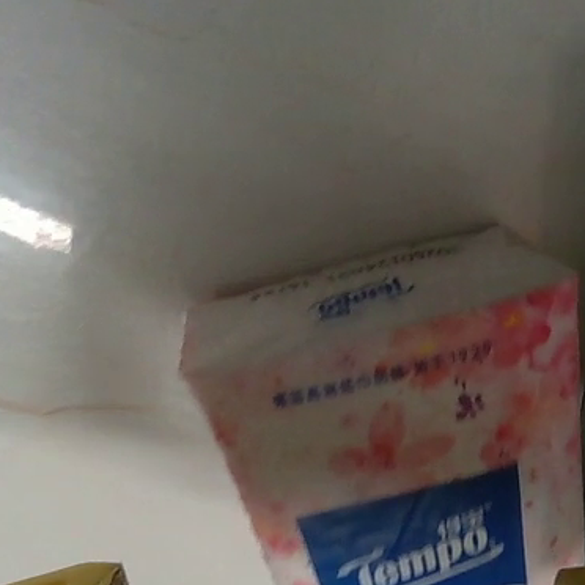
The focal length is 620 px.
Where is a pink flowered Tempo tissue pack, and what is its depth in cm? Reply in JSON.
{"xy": [389, 397], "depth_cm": 8.0}
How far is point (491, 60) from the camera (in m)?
0.09
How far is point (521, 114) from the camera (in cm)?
9.0
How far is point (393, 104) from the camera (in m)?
0.09
